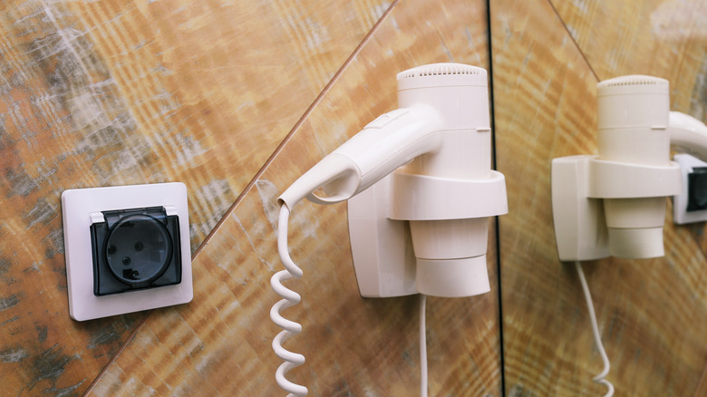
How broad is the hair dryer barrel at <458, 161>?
5.8 centimetres
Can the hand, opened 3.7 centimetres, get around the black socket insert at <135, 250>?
no
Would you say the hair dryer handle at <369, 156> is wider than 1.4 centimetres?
yes
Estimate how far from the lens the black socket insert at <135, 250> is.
61.1 centimetres
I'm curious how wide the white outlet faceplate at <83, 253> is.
8.2 centimetres
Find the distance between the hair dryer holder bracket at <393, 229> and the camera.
70.0 centimetres
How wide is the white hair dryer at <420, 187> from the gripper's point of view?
15.6 centimetres
